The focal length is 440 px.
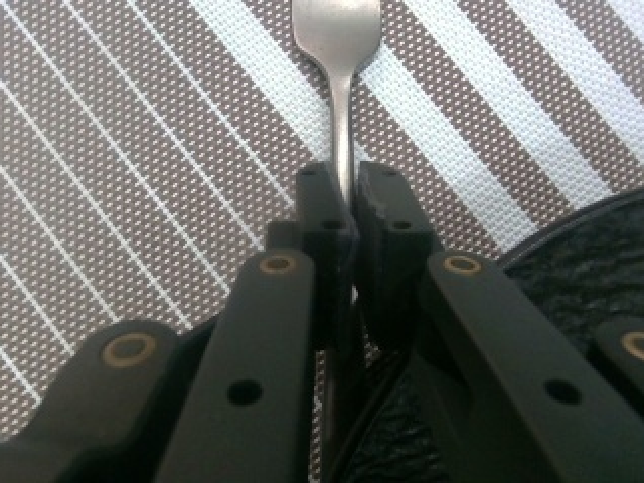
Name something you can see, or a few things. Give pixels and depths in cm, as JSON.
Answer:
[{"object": "thin metal spoon", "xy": [339, 61], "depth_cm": 10.3}, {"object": "striped placemat", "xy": [71, 182], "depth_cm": 10.4}]

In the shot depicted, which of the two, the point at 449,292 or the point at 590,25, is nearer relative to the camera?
the point at 449,292

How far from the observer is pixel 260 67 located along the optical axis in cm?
11.0

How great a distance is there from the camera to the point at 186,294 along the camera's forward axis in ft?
0.34

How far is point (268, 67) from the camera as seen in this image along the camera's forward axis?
0.363 ft

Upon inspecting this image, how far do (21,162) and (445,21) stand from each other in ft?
0.37

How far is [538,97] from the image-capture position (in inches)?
4.54

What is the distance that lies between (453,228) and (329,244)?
0.04 m

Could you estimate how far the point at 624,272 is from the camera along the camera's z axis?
0.302ft

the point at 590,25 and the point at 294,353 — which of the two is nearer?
the point at 294,353

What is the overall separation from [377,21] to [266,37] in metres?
0.03

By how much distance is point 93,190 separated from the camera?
10.4 cm

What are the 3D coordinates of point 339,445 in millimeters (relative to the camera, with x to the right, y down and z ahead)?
(3, 42, 90)

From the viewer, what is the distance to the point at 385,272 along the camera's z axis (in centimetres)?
8.1

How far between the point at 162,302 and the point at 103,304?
14 mm

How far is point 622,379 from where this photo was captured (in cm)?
5.7

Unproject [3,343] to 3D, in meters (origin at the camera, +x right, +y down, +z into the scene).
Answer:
(-0.074, 0.024, 0.099)

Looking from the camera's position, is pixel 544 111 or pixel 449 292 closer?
pixel 449 292
